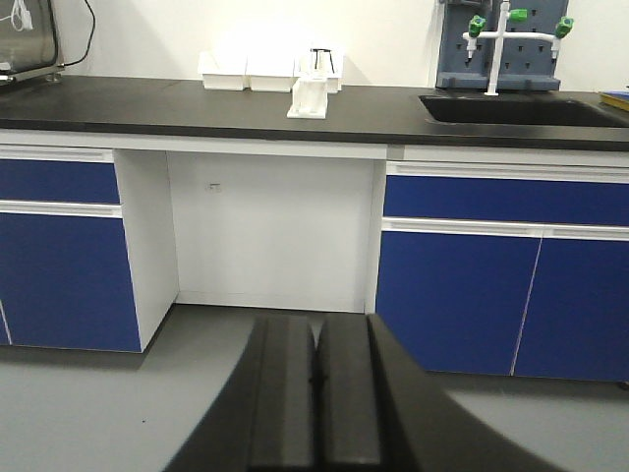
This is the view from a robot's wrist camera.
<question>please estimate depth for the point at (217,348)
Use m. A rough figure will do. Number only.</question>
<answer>1.6</answer>
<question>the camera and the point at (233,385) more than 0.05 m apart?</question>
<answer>Yes</answer>
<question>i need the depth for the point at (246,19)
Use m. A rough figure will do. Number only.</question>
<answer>1.7</answer>
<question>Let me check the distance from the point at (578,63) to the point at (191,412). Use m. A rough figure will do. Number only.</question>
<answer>1.7</answer>
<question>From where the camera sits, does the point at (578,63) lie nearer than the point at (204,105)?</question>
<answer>No</answer>
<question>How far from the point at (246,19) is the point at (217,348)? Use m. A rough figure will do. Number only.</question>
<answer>1.1</answer>
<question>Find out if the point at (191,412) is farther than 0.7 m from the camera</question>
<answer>Yes</answer>
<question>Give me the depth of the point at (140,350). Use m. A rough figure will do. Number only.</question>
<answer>1.4</answer>
